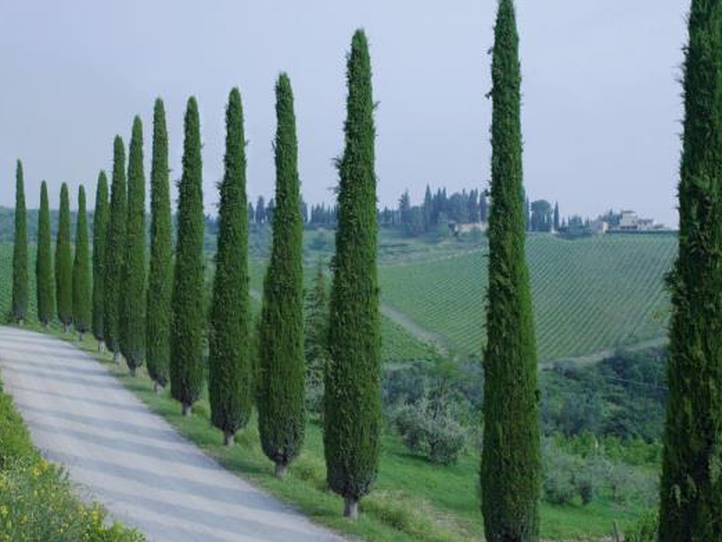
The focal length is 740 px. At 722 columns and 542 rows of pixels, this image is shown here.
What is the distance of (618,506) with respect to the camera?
3046cm

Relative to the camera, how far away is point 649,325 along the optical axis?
7656cm

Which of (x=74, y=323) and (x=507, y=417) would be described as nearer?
(x=507, y=417)

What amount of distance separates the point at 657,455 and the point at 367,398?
3439 cm

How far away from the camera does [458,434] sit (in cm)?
3058

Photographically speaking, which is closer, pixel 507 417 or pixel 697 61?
pixel 697 61

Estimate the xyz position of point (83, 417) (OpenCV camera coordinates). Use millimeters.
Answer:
(-8372, 4439, 22741)

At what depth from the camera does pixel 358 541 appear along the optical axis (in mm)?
13561

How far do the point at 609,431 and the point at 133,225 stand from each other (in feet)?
117

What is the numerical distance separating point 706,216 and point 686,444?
297 centimetres

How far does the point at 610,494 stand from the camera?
32883mm

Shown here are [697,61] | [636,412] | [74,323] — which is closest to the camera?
[697,61]

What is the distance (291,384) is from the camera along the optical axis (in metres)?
17.7

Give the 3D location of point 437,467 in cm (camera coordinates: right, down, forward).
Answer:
(304, 783, 2956)

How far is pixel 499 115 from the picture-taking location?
12561 millimetres

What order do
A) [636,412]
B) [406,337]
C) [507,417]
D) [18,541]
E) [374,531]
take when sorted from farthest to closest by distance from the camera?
[406,337]
[636,412]
[374,531]
[507,417]
[18,541]

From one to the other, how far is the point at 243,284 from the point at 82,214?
28.5m

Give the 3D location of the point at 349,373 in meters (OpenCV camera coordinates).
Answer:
(-0.22, 2.06, 14.94)

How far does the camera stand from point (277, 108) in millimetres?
19249

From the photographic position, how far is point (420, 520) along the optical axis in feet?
50.6

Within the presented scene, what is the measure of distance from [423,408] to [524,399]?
21060mm

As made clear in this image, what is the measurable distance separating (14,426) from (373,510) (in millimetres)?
7298
